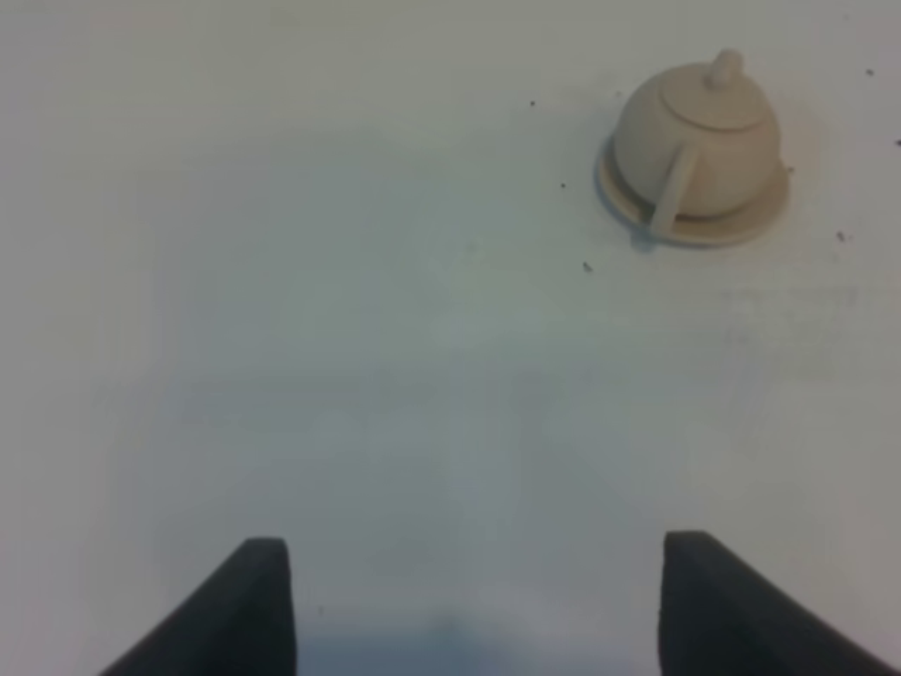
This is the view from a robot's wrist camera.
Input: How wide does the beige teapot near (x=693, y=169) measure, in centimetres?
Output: 9.6
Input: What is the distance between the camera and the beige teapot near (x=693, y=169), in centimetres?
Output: 45.3
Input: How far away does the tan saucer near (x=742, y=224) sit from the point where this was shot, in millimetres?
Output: 471
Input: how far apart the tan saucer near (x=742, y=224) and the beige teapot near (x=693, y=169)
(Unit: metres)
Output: 0.045
